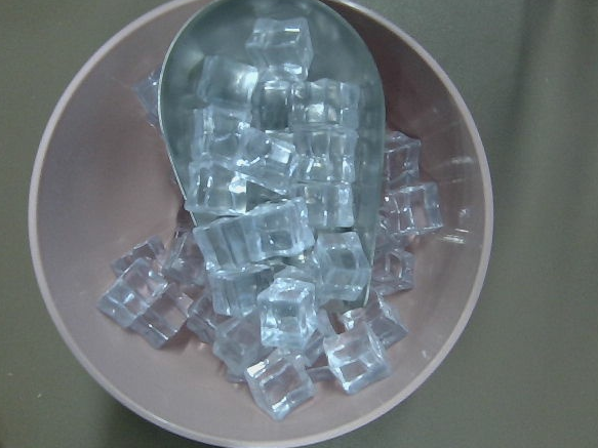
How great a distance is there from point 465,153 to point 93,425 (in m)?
0.275

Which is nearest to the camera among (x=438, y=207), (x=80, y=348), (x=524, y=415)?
(x=80, y=348)

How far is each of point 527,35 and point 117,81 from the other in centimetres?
24.3

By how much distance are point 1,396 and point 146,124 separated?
20.3 cm

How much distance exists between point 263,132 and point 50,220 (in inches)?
4.09

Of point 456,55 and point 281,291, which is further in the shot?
point 456,55

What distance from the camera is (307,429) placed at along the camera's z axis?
0.676ft

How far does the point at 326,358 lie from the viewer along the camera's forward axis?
22.9 cm

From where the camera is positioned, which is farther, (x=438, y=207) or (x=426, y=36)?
(x=426, y=36)

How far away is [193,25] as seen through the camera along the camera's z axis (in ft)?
0.660

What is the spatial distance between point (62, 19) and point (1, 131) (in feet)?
0.271

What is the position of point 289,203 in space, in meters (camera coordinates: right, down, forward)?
(-0.004, -0.009, 0.207)

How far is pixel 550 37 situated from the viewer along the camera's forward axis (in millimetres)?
293

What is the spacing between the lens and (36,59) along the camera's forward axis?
30.9 cm

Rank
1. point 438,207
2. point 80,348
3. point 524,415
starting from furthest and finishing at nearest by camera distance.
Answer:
point 524,415 → point 438,207 → point 80,348

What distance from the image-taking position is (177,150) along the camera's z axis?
0.215 m

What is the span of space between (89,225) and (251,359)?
4.14 inches

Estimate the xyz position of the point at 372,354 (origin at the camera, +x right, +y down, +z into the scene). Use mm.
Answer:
(35, 61, 221)

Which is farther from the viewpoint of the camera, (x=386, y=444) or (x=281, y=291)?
(x=386, y=444)

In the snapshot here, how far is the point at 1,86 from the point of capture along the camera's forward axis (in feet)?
1.016

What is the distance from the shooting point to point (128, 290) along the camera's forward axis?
9.37 inches

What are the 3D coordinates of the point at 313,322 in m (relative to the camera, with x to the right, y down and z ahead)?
(0.006, 0.044, 0.214)

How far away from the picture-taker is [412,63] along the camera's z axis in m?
0.210
